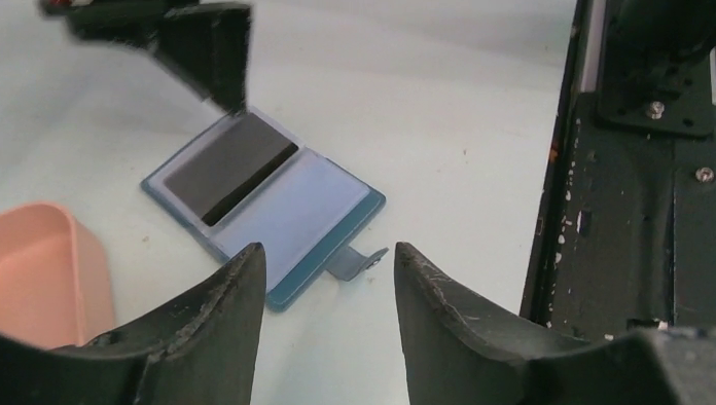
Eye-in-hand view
Of the spot at (x=109, y=109) and the holder at pixel (x=299, y=216), the one in front from the camera's view is the holder at pixel (x=299, y=216).
Of the two, the black base rail at pixel (x=657, y=208) and the spot at (x=119, y=105), the farther is the spot at (x=119, y=105).
The spot at (x=441, y=129) lies at roughly 0.335 metres from the camera.
The camera is separated from the pink oval tray at pixel (x=9, y=269) by 0.294 metres.
In this image, the depth of the spot at (x=708, y=270) is roughly 0.256 metres.
In the real scene, the pink oval tray at pixel (x=9, y=269) and the holder at pixel (x=299, y=216) are separated by 0.208 metres, point to point.
